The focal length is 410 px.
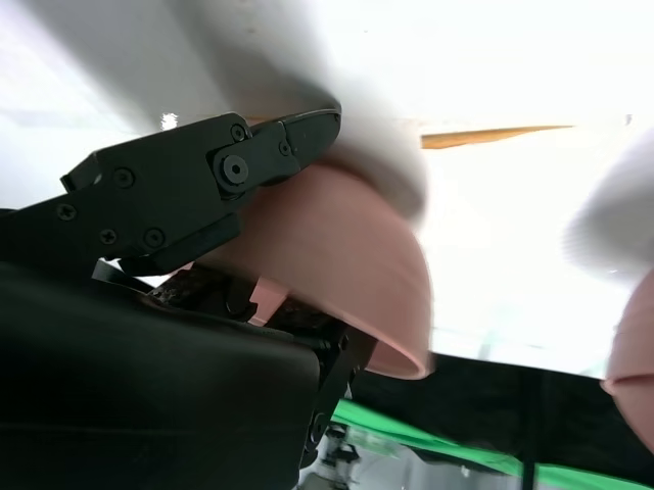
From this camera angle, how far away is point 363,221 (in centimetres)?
12.3

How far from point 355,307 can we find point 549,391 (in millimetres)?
727

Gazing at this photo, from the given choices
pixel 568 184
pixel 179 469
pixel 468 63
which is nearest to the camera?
pixel 179 469

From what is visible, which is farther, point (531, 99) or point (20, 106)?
point (20, 106)

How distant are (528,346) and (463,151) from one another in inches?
10.69

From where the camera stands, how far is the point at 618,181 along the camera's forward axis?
129 millimetres

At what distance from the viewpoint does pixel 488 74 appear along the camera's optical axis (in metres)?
0.105

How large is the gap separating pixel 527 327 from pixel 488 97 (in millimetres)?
230

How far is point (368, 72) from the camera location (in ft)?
0.368

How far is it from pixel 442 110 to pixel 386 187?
0.157 ft

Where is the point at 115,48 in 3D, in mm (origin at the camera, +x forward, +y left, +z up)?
(125, 67, 62)

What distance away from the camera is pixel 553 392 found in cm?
69.2

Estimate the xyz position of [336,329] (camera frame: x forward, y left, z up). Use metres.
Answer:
(0.115, -0.002, -0.023)

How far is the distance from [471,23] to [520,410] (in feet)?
2.465

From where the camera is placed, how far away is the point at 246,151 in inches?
3.59

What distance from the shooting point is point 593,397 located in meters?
0.687

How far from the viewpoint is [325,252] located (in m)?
0.113

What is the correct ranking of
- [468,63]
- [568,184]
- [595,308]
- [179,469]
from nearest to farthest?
[179,469]
[468,63]
[568,184]
[595,308]

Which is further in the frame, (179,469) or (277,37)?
(277,37)

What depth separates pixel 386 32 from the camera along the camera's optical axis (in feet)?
0.325

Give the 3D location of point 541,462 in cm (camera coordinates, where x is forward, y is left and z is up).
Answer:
(65.0, -34.4, -35.2)
